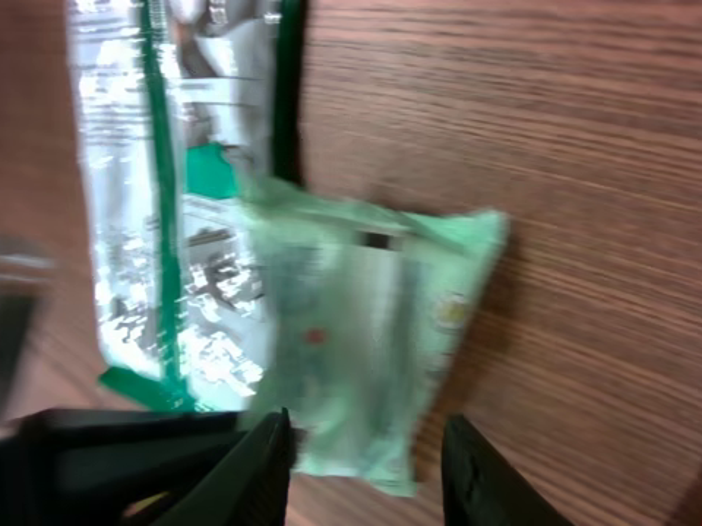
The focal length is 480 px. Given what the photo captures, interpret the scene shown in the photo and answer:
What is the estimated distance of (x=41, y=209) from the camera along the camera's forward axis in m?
0.31

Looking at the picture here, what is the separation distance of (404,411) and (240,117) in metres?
0.12

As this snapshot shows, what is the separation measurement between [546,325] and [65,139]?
0.28m

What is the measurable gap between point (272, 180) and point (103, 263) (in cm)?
13.2

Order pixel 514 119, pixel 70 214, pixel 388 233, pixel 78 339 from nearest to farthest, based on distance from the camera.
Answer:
pixel 514 119
pixel 388 233
pixel 70 214
pixel 78 339

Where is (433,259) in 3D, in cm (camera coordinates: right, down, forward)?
(2.7, -0.1, 15.3)

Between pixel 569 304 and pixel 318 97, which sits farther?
pixel 318 97

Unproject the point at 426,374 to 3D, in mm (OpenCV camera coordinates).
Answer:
(26, 39, 163)

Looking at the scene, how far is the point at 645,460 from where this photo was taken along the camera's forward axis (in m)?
0.14

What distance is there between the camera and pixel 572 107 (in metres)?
0.13

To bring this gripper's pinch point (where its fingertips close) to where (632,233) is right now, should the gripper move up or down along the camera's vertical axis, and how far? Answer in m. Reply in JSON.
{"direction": "up", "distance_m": 0.043}

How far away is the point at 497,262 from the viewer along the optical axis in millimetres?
152

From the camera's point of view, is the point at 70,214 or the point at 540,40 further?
the point at 70,214

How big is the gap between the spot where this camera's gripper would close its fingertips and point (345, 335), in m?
0.07

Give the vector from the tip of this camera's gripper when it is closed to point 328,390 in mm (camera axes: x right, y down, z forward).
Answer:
(-11, 10, 72)

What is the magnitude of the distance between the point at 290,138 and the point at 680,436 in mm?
165

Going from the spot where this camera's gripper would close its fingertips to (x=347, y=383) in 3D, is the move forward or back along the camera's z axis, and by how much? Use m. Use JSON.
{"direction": "forward", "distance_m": 0.070}

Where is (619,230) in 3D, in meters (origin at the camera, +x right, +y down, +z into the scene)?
(0.076, -0.009, 0.131)

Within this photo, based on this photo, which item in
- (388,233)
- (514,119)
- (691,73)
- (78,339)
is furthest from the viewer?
(78,339)

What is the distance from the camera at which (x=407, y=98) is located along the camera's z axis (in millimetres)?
156

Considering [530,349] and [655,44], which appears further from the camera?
[530,349]

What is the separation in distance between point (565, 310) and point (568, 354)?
0.048 feet

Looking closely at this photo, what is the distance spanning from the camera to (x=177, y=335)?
0.23 m

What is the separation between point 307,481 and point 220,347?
7.9cm

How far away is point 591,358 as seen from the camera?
143 mm

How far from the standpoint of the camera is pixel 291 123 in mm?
185

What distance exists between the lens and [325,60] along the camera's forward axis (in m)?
0.17
